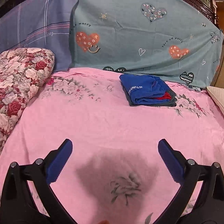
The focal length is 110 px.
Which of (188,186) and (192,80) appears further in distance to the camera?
(192,80)

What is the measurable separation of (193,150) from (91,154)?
0.342 meters

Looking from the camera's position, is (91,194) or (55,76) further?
(55,76)

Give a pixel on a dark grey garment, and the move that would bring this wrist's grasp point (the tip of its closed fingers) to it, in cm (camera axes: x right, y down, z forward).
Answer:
[169, 103], offset (26.2, -6.9, 30.6)

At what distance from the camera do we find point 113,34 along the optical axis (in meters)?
0.482

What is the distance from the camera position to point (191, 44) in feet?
1.513

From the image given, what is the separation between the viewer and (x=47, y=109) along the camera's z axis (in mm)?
359

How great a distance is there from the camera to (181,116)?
1.326 feet

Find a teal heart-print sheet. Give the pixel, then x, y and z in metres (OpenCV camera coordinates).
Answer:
(140, 42), at (0.168, -0.407, 0.511)

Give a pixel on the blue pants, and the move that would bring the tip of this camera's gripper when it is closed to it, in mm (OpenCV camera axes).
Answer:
(144,91), offset (124, -112, 269)

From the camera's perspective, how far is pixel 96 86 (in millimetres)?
507

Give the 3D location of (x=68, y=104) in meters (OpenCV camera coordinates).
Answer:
(-0.171, -0.030, 0.394)

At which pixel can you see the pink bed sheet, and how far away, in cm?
(97, 124), 33.7 cm

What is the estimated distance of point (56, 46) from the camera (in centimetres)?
48.6

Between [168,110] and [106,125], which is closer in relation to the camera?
[106,125]

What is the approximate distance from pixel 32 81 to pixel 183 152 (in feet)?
2.154

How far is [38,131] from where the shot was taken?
0.280 meters

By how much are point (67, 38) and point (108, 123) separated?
505mm

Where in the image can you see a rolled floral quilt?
(6,96)

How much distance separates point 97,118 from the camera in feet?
1.170

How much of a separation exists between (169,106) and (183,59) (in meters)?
0.428

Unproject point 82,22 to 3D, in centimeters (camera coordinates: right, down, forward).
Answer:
(-17.3, -50.4, 42.3)
